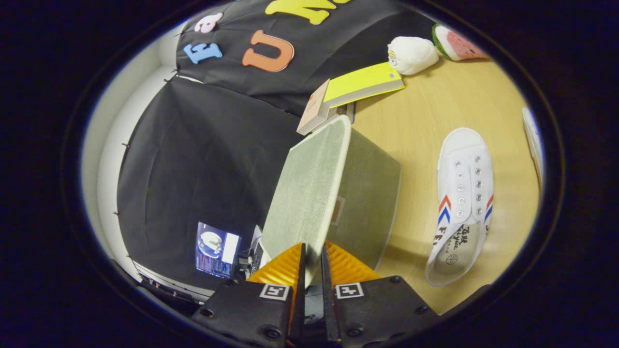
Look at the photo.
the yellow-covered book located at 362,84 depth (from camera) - 0.367 m
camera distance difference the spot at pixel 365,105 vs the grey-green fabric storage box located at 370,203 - 0.277 m
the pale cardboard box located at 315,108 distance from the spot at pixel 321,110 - 0.053 m
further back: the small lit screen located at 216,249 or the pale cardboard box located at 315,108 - the small lit screen
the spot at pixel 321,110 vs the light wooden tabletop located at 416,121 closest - the light wooden tabletop located at 416,121
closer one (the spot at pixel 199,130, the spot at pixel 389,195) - the spot at pixel 389,195
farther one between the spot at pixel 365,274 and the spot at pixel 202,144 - the spot at pixel 202,144
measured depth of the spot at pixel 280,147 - 1.064 m
